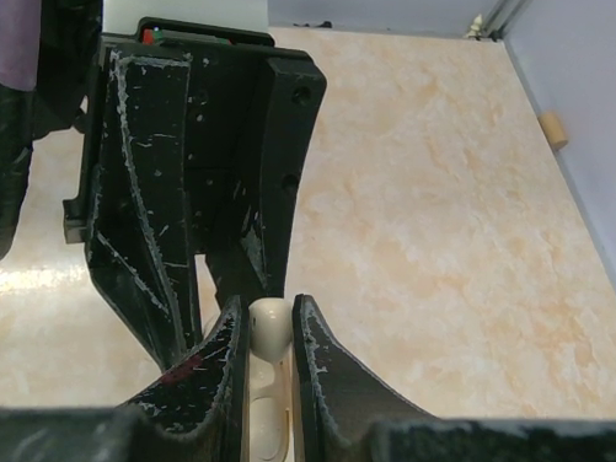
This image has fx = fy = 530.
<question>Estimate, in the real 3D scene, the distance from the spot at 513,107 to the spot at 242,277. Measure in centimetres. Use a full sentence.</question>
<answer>The straight-line distance between the spot at 513,107 and the spot at 242,277 is 65.0 centimetres.</answer>
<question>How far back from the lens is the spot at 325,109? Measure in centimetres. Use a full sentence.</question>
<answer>The spot at 325,109 appears at a camera distance of 64.7 centimetres.</answer>
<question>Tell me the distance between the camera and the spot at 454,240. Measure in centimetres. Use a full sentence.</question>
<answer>The z-distance from the camera to the spot at 454,240 is 61.0 centimetres.</answer>
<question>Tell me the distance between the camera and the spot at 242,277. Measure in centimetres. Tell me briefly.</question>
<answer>The spot at 242,277 is at a depth of 20.3 centimetres.</answer>
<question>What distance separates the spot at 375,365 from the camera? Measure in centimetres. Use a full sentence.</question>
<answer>The estimated depth of the spot at 375,365 from the camera is 51.6 centimetres.</answer>
